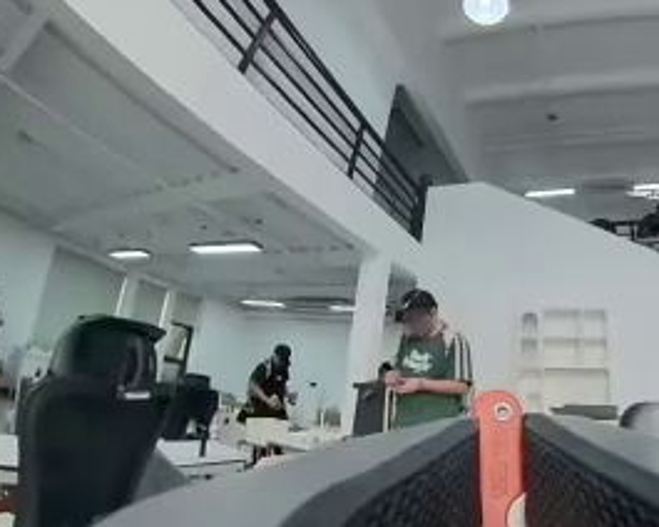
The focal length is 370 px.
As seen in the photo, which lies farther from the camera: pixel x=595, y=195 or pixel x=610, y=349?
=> Pixel x=595, y=195
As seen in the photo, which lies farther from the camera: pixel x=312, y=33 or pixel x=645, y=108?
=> Pixel x=645, y=108
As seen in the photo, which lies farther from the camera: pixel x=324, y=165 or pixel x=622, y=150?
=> Pixel x=622, y=150
